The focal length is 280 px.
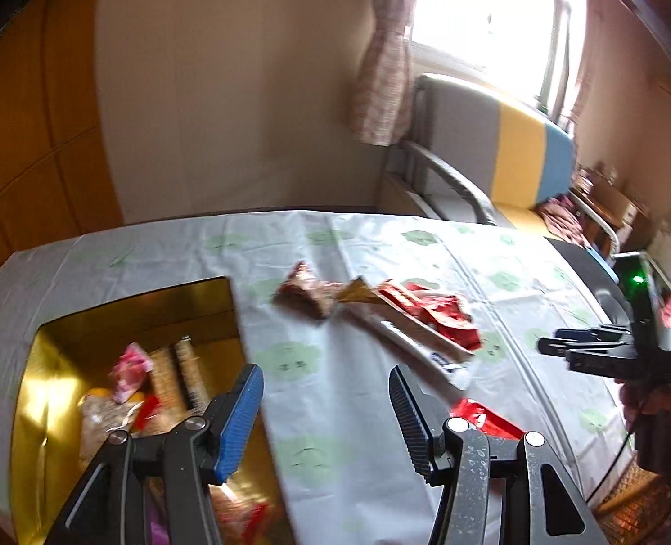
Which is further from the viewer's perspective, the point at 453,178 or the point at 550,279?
the point at 453,178

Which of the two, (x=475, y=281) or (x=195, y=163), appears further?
(x=195, y=163)

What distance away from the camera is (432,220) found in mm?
507

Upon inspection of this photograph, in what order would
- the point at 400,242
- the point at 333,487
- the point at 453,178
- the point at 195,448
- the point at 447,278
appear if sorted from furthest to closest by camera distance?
the point at 453,178, the point at 400,242, the point at 447,278, the point at 333,487, the point at 195,448

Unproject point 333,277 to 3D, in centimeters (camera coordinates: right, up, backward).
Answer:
(-0.3, -0.7, -35.1)

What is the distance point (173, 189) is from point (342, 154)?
87.1 cm

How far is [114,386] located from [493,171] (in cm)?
145.0

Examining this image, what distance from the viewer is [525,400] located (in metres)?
0.235

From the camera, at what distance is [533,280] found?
416 mm

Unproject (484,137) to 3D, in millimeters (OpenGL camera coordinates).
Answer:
(670, 618, -1007)

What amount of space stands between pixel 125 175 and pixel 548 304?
5.562 ft

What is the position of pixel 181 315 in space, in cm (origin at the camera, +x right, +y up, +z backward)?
(-16.9, -4.5, -26.7)

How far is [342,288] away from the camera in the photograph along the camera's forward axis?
12.60 inches

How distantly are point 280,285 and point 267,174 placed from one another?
1.095m

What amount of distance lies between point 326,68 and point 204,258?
108.3cm

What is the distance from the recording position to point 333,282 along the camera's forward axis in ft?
1.064

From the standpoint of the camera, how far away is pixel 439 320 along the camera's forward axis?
0.288 metres

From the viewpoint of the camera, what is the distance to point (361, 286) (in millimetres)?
318

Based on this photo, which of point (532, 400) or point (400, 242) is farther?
point (400, 242)

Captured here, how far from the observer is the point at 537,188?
117.5 cm

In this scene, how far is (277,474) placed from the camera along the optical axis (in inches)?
6.69

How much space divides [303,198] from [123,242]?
1088mm

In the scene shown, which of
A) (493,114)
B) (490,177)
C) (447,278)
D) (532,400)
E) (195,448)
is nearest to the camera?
(195,448)
